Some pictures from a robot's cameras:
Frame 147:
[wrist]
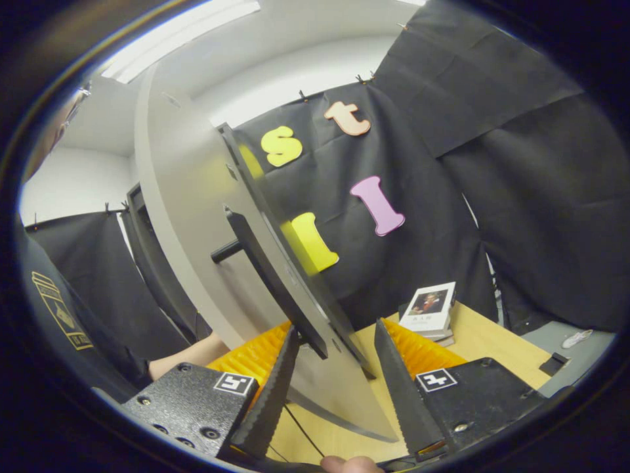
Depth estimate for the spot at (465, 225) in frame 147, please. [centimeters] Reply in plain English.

92.6 centimeters.

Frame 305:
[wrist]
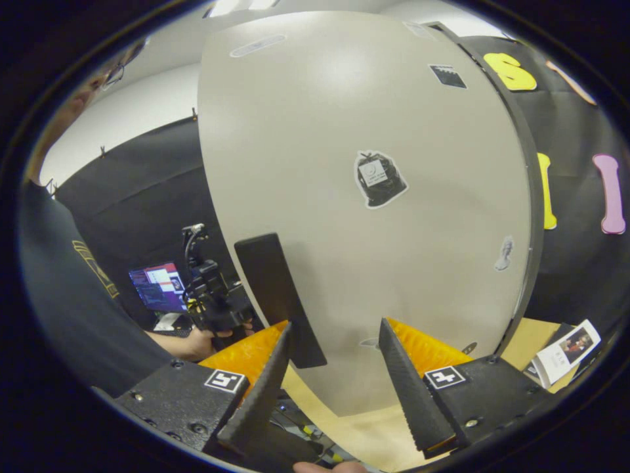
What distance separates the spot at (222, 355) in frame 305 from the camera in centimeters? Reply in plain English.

Somewhere near 8.3 centimeters.

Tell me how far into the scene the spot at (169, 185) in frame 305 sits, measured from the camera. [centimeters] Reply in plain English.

Maybe 65.1 centimeters.

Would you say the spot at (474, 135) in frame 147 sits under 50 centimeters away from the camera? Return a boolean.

false

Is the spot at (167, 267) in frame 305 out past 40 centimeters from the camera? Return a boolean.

true

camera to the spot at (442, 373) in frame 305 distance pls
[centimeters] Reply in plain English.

The depth is 5.5 centimeters.

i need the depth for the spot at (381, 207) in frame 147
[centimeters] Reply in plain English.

Maybe 98.8 centimeters.

